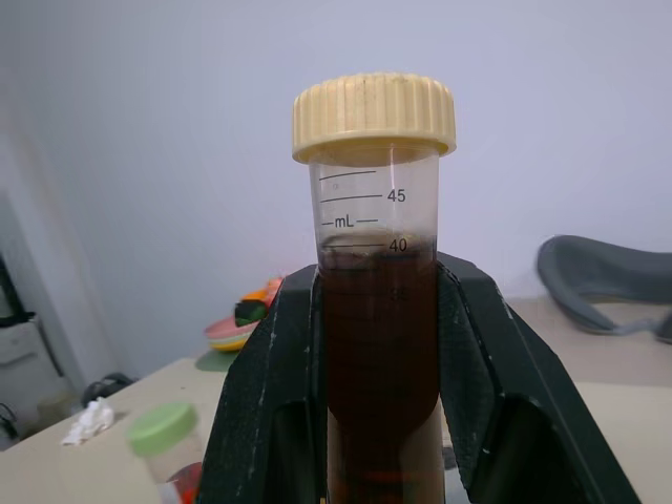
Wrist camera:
point (336, 272) camera range - 81 mm.
point-to-point distance point (145, 84)–point (336, 272) - 939 mm.
distance camera to point (420, 327) - 80 mm.
distance from camera to point (255, 315) - 718 mm.
camera range to point (145, 84) - 859 mm.
depth of point (424, 234) - 80 mm.
lens-to-point (353, 91) distance - 72 mm.
